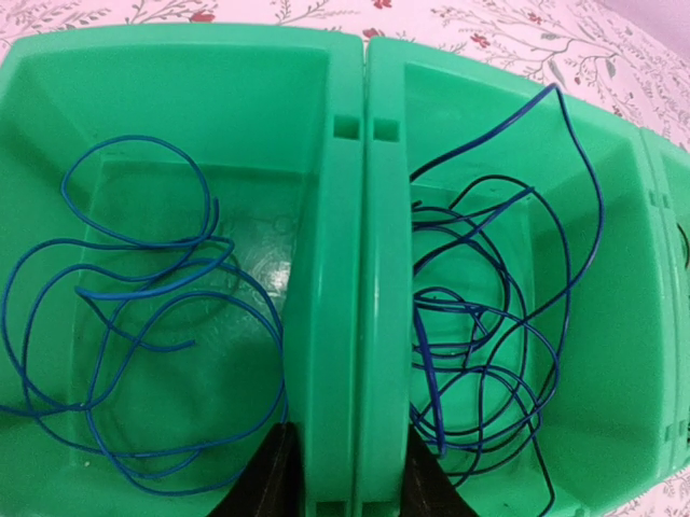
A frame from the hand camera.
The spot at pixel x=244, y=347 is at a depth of 14.4cm.
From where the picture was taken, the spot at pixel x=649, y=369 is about 9.9cm away.
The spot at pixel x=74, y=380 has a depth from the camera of 12.5cm.
